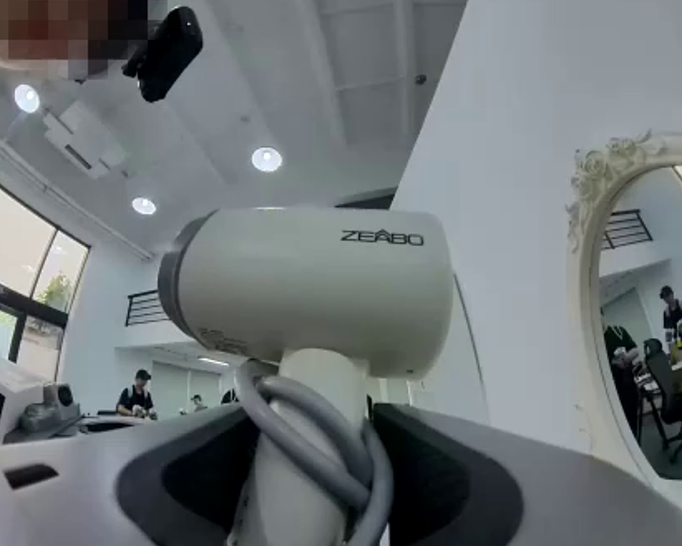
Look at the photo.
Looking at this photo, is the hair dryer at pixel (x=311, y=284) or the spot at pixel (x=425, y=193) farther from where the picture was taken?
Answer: Of the hair dryer at pixel (x=311, y=284) and the spot at pixel (x=425, y=193), the one farther from the camera is the spot at pixel (x=425, y=193).
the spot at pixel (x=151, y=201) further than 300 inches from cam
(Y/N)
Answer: N
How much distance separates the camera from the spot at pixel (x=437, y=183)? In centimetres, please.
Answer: The camera sees the spot at pixel (x=437, y=183) at a depth of 145.6 centimetres.
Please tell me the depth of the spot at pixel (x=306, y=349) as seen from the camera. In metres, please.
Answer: The distance between the lens and the spot at pixel (x=306, y=349) is 0.098 metres.
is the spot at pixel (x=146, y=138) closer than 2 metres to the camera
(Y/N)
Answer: N
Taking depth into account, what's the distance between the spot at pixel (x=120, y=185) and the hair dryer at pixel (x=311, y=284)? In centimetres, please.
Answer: As the crow flies, the spot at pixel (x=120, y=185) to the hair dryer at pixel (x=311, y=284) is 620.7 centimetres.
